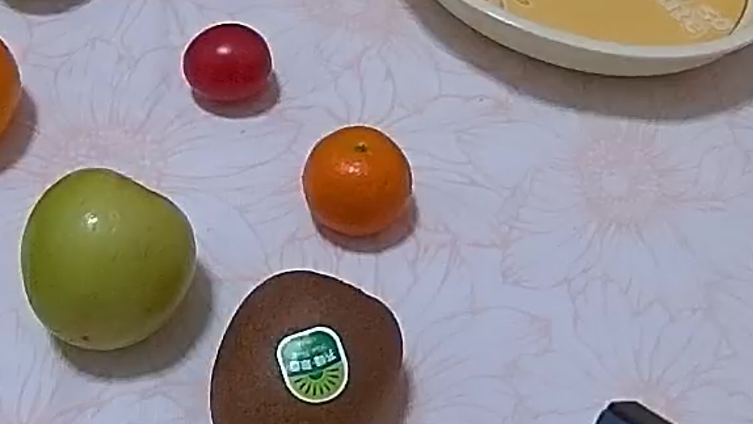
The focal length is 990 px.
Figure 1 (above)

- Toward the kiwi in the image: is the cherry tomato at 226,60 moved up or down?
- Down
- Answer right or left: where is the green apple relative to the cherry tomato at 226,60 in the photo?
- Left
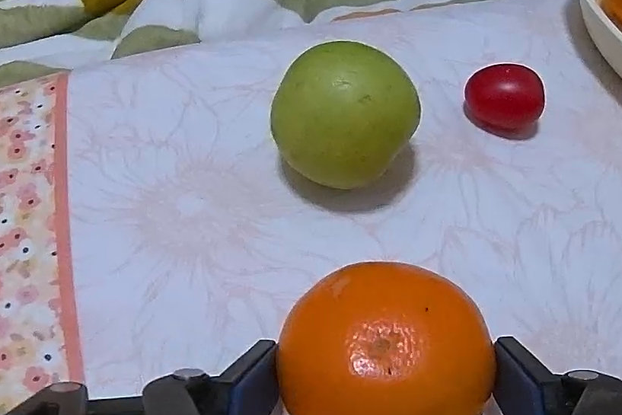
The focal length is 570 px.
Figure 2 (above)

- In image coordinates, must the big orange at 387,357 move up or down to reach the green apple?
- Up
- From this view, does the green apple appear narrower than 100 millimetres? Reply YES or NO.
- YES
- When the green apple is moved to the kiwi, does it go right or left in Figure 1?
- Right
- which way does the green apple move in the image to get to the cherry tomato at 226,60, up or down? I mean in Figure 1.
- Up
